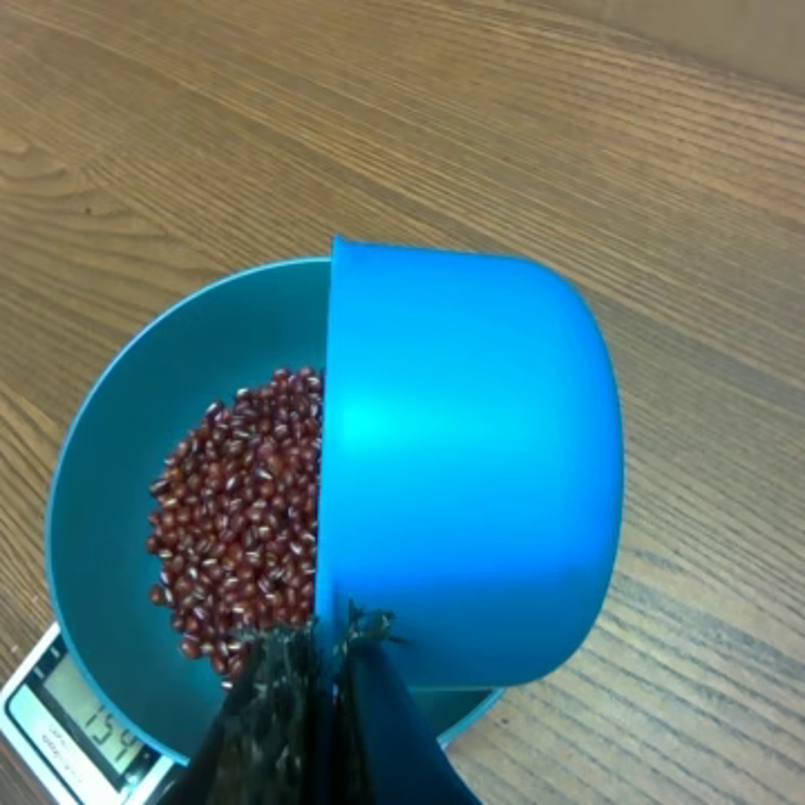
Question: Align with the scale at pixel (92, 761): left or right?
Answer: left

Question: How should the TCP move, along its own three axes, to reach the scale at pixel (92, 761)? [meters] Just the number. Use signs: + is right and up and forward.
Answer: [-0.097, -0.176, 0.126]

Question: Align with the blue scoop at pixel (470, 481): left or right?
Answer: right

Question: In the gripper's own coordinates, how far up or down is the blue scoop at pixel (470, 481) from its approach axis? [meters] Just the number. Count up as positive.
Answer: 0.021

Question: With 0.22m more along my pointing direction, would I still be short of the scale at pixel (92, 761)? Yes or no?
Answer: no

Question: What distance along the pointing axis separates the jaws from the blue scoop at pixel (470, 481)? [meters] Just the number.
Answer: 0.012

